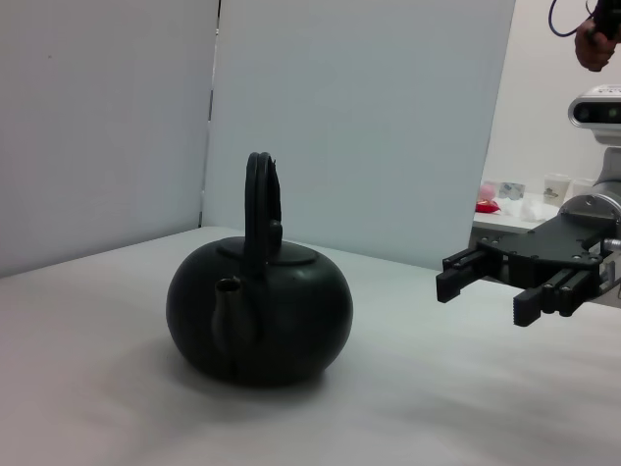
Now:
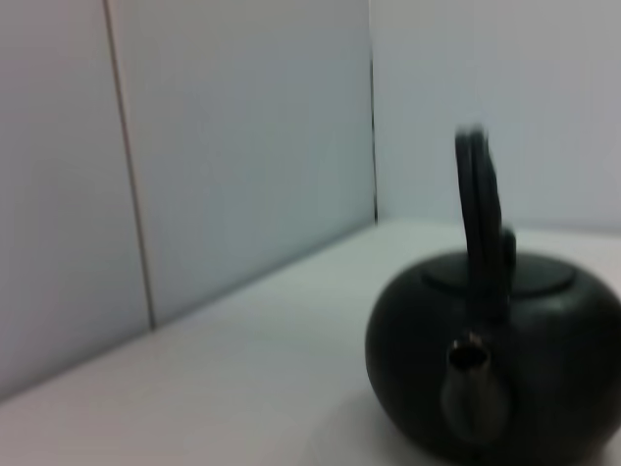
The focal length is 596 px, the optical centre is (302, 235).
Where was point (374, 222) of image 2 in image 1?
[198, 227]
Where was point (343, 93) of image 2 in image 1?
[184, 110]
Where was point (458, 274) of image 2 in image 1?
[240, 248]
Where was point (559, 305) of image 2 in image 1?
[301, 272]
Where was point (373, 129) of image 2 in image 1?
[207, 146]
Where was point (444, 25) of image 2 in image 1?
[275, 72]
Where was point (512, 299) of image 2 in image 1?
[270, 265]
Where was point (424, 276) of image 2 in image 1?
[217, 248]
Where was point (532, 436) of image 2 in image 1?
[269, 354]
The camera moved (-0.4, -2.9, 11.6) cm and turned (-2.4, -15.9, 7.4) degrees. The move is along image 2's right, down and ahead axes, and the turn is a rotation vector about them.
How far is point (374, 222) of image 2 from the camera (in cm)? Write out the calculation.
Same point in image 1: (198, 227)
Lens distortion: small
With the camera's turn undone = (198, 227) rotated by (2.4, 15.9, -7.4) degrees = (362, 205)
Parallax in y = 205 − 222 = -17 px
Pixels from centre = 205 − 235 = -30 px
Depth = (focal length × move down − pixels from centre × move ahead) ÷ parallax = (596 × (-2.9) − (-30) × 11.6) ÷ (-17) = (-1728.4 − (-348)) ÷ (-17) = -1380.4 ÷ (-17) = 81.2 cm
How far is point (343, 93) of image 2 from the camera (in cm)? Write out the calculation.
Same point in image 1: (184, 110)
Lens distortion: small
With the camera's turn undone = (184, 110) rotated by (2.4, 15.9, -7.4) degrees = (334, 92)
Parallax in x = 334 − 343 = -9 px, too small to triangulate
Estimated depth ≈ 70.1 cm
